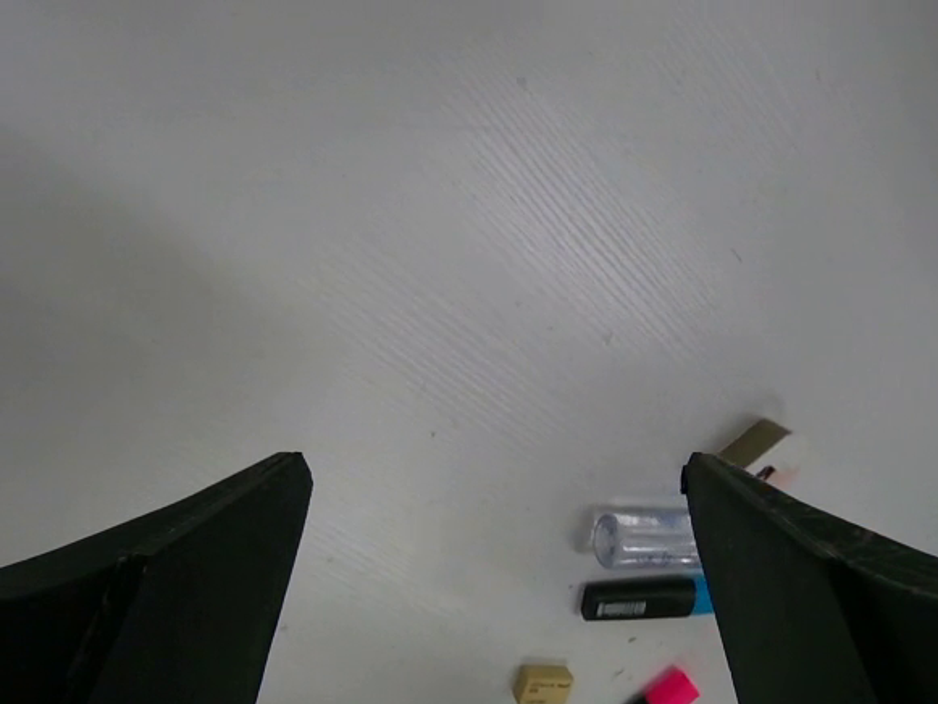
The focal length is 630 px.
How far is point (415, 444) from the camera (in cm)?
31.9
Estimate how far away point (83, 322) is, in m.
0.252
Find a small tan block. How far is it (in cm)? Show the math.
Position in the image: (543, 685)
Opposite edges: (514, 686), (572, 686)
Apparent size = 572 − 514 = 58 px
Actual size ≈ 3.6 cm
Depth = focal length × actual size / apparent size = 630 × 3.6 / 58 = 39.1 cm
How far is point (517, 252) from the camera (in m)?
0.305
